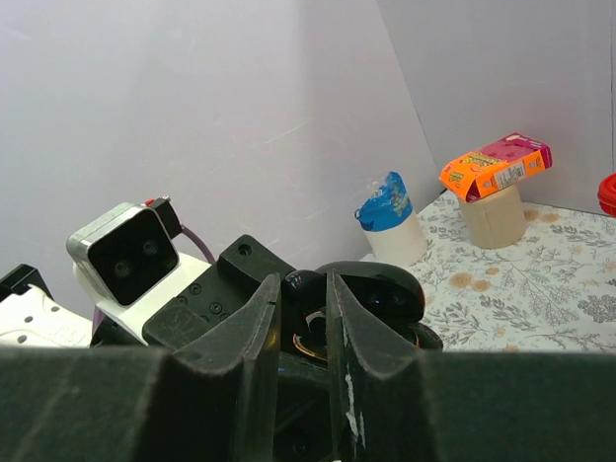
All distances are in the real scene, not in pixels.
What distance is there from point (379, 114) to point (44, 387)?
920 millimetres

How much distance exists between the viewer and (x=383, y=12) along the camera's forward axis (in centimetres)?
82.9

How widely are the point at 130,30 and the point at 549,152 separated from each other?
0.729 meters

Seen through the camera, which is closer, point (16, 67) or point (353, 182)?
point (16, 67)

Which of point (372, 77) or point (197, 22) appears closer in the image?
point (197, 22)

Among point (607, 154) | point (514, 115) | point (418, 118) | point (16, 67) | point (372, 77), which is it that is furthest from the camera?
point (418, 118)

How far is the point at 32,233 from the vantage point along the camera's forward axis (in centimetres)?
63.7

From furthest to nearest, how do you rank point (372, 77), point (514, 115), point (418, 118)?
1. point (418, 118)
2. point (372, 77)
3. point (514, 115)

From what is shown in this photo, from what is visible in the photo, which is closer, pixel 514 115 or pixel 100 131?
pixel 100 131

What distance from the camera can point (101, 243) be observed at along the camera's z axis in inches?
7.34

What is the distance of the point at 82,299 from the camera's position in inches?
27.52

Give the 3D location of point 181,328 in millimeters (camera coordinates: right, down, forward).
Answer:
(-59, 45, 179)

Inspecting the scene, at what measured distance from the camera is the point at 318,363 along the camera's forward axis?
0.510 ft

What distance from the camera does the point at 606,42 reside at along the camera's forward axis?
54.7 cm

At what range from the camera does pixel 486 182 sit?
26.17 inches

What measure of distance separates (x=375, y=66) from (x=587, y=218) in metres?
0.517

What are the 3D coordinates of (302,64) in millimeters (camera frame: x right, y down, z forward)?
(-11, -334, 779)

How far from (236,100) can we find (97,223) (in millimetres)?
591

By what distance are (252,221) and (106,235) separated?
24.45 inches

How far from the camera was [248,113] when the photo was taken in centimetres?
75.4

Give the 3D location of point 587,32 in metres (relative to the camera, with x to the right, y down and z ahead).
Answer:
(0.405, -0.288, 0.557)

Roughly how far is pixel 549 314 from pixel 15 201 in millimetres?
843

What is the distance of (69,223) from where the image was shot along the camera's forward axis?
659 mm
